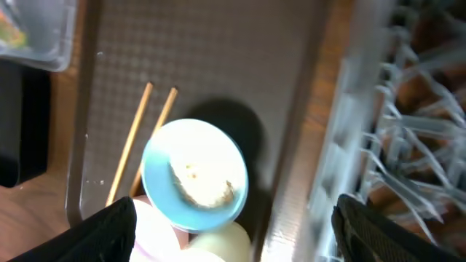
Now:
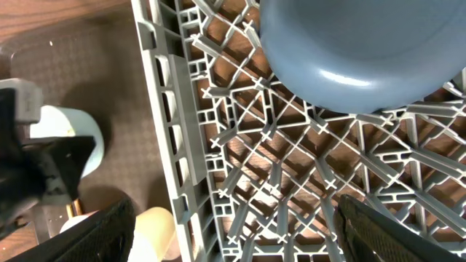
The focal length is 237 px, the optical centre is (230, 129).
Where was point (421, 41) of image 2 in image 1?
out of view
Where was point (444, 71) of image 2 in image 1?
out of view
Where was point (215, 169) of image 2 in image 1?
hidden
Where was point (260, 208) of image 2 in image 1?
out of view
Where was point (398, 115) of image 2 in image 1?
out of view
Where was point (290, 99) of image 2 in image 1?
out of view
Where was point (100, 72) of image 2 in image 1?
[224, 29]
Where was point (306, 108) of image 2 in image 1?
out of view
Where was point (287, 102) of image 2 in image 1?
out of view
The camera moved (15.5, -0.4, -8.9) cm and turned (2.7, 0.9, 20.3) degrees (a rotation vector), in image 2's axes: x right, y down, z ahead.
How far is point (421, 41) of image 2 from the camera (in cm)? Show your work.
In image 1: out of view, so can't triangulate
Depth: about 17.4 cm
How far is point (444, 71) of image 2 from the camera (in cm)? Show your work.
In image 1: out of view, so can't triangulate
Depth: about 18.2 cm
